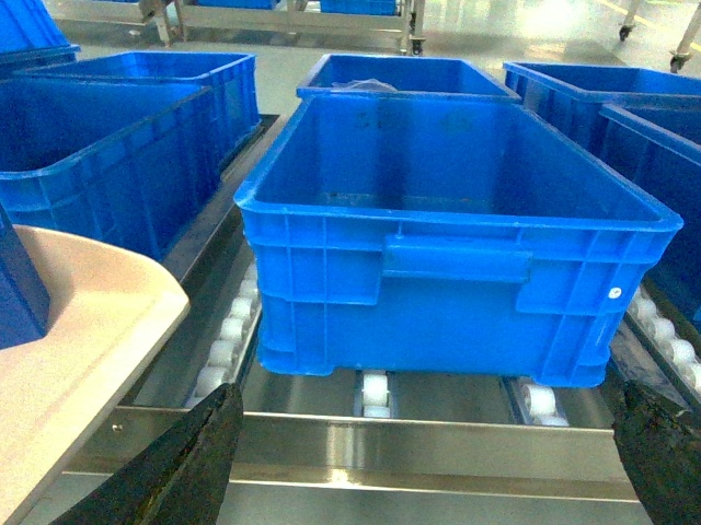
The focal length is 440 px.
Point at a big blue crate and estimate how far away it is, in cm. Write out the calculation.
Location: (449, 230)
Opposite edges: (245, 230), (663, 248)
Size in the image = sqrt((663 - 245)**2 + (248 - 230)**2) = 418 px
Real size ~ 31.3 cm
Distance from the camera = focal length * real size / size in the image = 440 * 31.3 / 418 = 32.9 cm
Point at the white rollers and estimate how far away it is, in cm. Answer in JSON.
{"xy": [372, 392], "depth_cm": 39.7}
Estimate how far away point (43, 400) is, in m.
0.23
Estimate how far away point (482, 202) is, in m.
0.75
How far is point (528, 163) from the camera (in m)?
0.61
